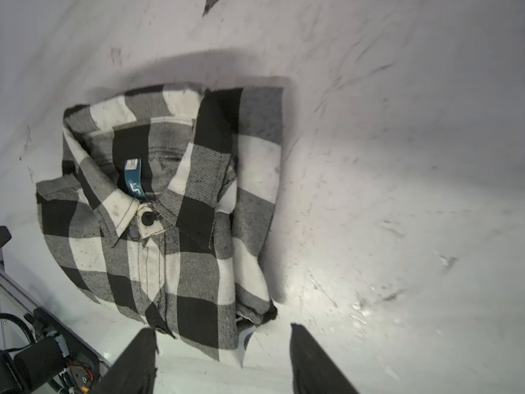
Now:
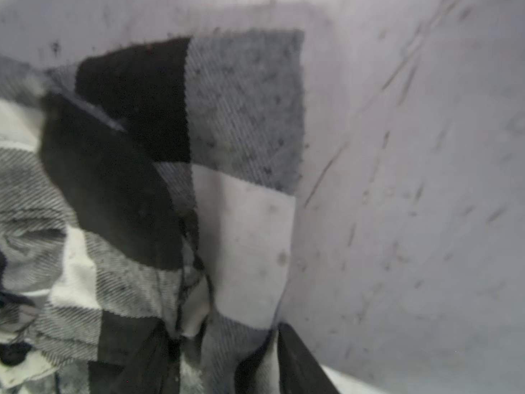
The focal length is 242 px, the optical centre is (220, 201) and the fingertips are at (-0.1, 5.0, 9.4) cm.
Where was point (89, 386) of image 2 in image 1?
[179, 240]
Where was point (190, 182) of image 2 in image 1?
[237, 143]
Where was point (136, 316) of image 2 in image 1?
[198, 199]
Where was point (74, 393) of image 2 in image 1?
[173, 242]
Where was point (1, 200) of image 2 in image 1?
[162, 142]
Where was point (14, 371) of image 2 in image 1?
[147, 228]
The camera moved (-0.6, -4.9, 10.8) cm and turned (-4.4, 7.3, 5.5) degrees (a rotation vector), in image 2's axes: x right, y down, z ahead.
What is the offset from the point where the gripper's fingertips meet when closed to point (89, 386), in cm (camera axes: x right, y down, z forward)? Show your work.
Same point in image 1: (179, 240)
Lens distortion: small
Corrected for the turn = (179, 240) rotated by (4.4, -7.3, -5.5) degrees = (150, 227)
Disparity in y = 227 − 386 = -159 px
Pixels from centre = 227 − 201 = 26 px
Depth = (focal length × move down − pixels from centre × move ahead) / disparity = (242 × (-4.9) − 26 × 10.8) / (-159) = (-1185.8 − 280.8) / (-159) = -1466.6 / (-159) = 9.2 cm
Right of the camera ≈ -5.0 cm
Down from the camera ≈ 6.6 cm
Offset = (right, down, depth) − fingertips = (-5.0, 6.6, 9.2) − (-0.1, 5.0, 9.4) = (-4.9, 1.6, -0.2) cm
Would closing now pinch that exact spot? maybe
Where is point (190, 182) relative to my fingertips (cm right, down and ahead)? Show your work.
Same point in image 1: (237, 143)
Lens distortion: small, but non-square pixels can throw off triangulation
Estimated depth ≈ 7.8 cm
Right of the camera = (x − centre x) × depth / focal length = (190 − 220) × 7.8 / 242 = -1.0 cm
Down from the camera = (y − centre y) × depth / focal length = (182 − 201) × 7.8 / 242 = -0.6 cm
Offset = (right, down, depth) − fingertips = (-1.0, -0.6, 7.8) − (-0.1, 5.0, 9.4) = (-0.9, -5.6, -1.6) cm
Would closing now pinch that exact spot? no
